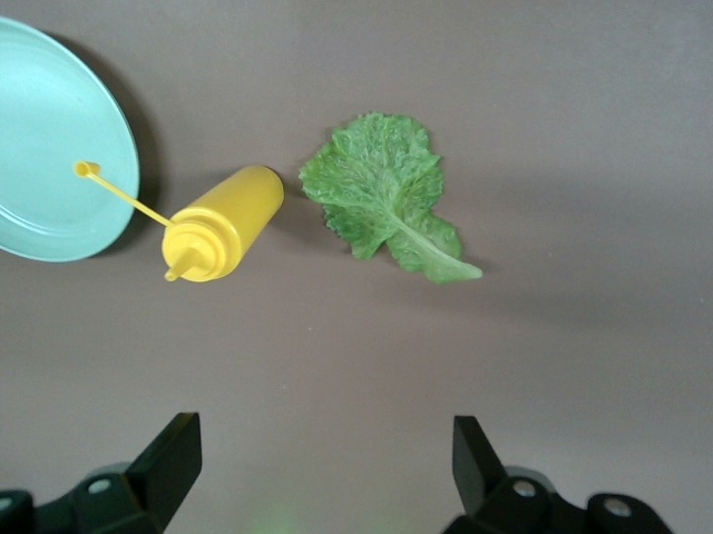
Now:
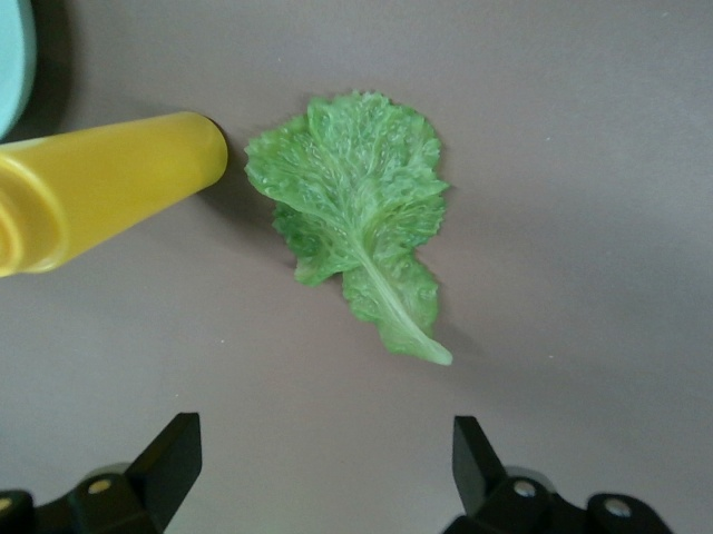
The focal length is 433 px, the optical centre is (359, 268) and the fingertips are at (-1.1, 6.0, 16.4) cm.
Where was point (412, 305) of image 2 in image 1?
[442, 246]
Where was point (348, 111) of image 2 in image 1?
[359, 130]
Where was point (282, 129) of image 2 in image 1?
[317, 156]
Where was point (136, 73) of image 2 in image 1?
[206, 153]
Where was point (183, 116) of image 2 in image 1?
[249, 169]
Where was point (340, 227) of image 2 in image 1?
[377, 208]
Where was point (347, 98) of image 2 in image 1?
[356, 121]
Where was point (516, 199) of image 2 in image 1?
[488, 152]
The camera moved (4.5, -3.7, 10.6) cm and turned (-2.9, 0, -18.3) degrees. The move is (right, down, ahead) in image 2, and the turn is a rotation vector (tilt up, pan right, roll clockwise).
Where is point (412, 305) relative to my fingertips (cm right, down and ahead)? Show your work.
In image 1: (442, 246)
Lens distortion: small
Without the rotation = (442, 246) rotated by (2.9, 0, 18.3) degrees = (448, 252)
Disparity in y = 252 - 305 = -53 px
Pixels from centre = 252 - 268 = -16 px
Depth = (focal length · move down - pixels from centre · move ahead) / disparity = (433 · (-3.7) - (-16) · 10.6) / (-53) = (-1602.1 - (-169.6)) / (-53) = -1432.5 / (-53) = 27.0 cm
Right of the camera = (x - centre x) · depth / focal length = (412 - 359) · 27.0 / 433 = 3.3 cm
Down from the camera = (y - centre y) · depth / focal length = (305 - 268) · 27.0 / 433 = 2.3 cm
Offset = (right, down, depth) - fingertips = (3.3, 2.3, 27.0) - (-1.1, 6.0, 16.4) = (4.4, -3.7, 10.6) cm
Between the fingers? no
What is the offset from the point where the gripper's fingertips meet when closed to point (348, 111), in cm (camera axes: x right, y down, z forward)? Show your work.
In image 1: (359, 130)
Lens distortion: small
Without the rotation = (359, 130) rotated by (2.9, 0, 18.3) degrees = (407, 113)
Disparity in x = 407 - 348 = 59 px
Pixels from centre = 407 - 359 = 48 px
Depth = (focal length · move right - pixels from centre · move ahead) / disparity = (433 · 4.5 - 48 · 10.6) / 59 = (1948.5 - 508.8) / 59 = 1439.7 / 59 = 24.4 cm
Right of the camera = (x - centre x) · depth / focal length = (348 - 359) · 24.4 / 433 = -0.6 cm
Down from the camera = (y - centre y) · depth / focal length = (111 - 268) · 24.4 / 433 = -8.8 cm
Offset = (right, down, depth) - fingertips = (-0.6, -8.8, 24.4) - (-1.1, 6.0, 16.4) = (0.5, -14.8, 8.0) cm
Between the fingers? no
